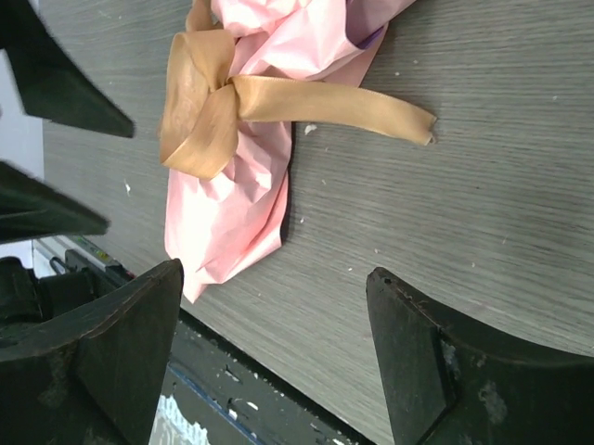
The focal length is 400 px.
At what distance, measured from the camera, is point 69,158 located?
582 millimetres

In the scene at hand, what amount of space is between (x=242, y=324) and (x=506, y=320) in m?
0.208

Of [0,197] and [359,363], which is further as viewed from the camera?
[359,363]

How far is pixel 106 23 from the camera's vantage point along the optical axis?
0.456 m

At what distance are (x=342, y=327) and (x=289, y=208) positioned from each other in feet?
0.299

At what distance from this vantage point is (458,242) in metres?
0.212

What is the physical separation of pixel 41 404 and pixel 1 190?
176 mm

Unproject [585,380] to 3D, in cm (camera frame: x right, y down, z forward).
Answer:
(3.3, 1.8, 4.7)

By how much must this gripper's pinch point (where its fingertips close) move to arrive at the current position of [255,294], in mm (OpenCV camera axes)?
(-25, 41, 175)

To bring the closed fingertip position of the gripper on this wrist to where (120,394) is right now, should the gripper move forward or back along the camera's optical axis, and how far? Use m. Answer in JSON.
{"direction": "back", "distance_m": 0.060}

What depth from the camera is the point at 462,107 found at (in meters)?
0.204

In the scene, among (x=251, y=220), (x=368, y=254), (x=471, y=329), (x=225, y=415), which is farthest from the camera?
(x=225, y=415)

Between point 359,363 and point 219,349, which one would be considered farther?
point 219,349

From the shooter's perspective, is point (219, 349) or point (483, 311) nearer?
point (483, 311)

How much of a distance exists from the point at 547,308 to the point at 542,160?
0.068 m

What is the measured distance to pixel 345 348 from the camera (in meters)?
0.269

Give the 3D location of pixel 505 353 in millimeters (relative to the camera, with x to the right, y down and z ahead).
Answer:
(34, 22, 67)

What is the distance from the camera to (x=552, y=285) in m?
0.186

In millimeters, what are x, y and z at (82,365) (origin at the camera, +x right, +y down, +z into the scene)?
(-40, 26, 72)

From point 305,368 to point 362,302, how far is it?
0.078m

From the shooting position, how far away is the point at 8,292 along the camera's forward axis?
0.445m

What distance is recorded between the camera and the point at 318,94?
20.7cm

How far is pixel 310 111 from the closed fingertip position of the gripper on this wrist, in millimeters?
105

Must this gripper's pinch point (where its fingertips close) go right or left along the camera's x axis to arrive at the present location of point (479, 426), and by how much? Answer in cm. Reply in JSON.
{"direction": "right", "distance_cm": 3.9}

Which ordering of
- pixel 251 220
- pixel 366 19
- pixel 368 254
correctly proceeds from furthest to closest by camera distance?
pixel 251 220, pixel 368 254, pixel 366 19

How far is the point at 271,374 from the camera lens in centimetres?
32.5

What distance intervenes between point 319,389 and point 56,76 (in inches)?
10.91
